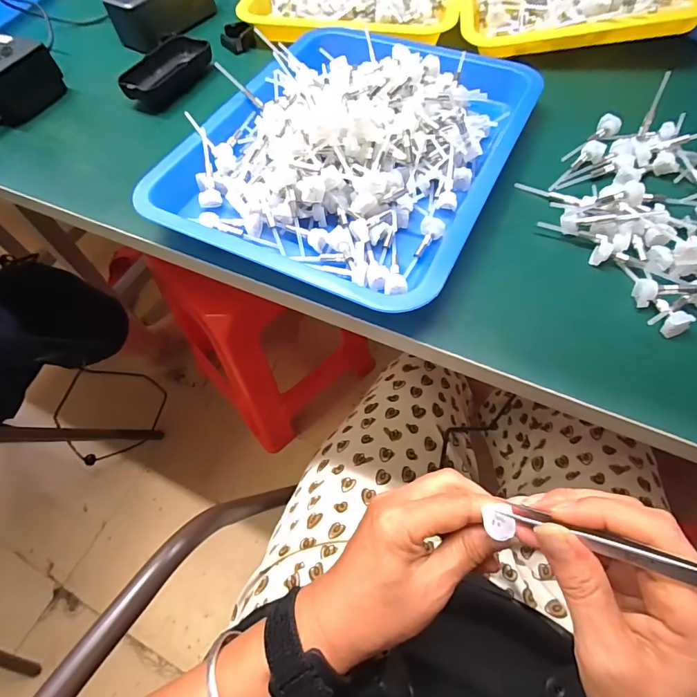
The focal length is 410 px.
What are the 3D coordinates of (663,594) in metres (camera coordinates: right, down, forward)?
(0.134, 0.104, 0.175)

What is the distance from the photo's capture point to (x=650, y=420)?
0.267 meters

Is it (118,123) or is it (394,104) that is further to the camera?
(118,123)

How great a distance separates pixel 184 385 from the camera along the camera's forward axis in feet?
3.656

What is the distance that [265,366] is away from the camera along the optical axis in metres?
0.784

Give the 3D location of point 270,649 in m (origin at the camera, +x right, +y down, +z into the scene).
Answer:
(-0.044, 0.169, 0.231)

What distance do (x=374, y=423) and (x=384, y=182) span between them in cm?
28.8

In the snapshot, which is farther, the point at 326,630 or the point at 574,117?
the point at 574,117

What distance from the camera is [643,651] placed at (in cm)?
17.9

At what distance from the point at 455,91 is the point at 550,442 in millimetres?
428

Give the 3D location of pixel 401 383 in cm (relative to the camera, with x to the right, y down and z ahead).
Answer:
(7.0, 4.6, 54.6)

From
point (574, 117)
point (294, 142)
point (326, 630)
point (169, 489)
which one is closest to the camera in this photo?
point (326, 630)

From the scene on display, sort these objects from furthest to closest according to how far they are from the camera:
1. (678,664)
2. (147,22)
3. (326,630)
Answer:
(147,22), (326,630), (678,664)

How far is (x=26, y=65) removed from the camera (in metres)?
0.434

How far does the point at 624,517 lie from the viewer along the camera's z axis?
18.6 centimetres

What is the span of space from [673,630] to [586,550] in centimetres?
3.9

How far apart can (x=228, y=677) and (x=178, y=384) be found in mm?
957

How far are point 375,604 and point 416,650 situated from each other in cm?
9.9

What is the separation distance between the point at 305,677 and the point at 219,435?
894mm

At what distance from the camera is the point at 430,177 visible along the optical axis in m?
0.352

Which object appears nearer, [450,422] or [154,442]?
[450,422]

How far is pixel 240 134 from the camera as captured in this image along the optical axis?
0.387 meters

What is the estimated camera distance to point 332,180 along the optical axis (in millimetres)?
322
